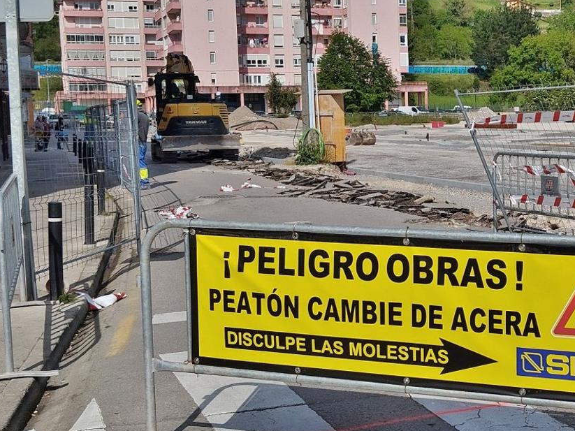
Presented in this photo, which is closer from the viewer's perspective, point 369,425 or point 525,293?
point 525,293

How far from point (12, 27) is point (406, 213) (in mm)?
8058

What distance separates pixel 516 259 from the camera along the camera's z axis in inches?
162

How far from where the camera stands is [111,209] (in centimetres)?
1515

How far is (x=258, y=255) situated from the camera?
453 cm

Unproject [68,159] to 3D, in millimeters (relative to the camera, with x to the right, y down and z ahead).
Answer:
(-3082, -785, 12580)

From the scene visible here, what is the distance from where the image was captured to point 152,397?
4.79 metres

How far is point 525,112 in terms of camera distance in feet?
35.2

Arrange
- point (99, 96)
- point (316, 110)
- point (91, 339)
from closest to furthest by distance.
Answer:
point (91, 339)
point (99, 96)
point (316, 110)

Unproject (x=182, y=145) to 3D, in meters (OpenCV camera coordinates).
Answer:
(-3.53, -2.36, 30.29)

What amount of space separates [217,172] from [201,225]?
69.6ft

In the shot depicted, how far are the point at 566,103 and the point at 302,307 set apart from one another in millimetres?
7744

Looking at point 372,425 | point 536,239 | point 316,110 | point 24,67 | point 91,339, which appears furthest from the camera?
point 24,67

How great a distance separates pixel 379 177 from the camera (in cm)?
2195

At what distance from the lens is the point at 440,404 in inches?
220

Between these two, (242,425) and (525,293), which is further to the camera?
(242,425)

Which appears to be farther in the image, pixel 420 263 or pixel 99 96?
pixel 99 96

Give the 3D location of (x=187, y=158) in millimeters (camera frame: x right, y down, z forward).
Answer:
(-3615, -2047, 32507)

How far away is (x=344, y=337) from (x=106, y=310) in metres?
4.85

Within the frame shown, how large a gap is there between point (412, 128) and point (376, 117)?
41.0ft

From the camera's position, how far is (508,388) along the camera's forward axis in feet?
13.9

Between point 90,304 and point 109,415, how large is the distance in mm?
3373

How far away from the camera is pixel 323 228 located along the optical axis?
14.3ft
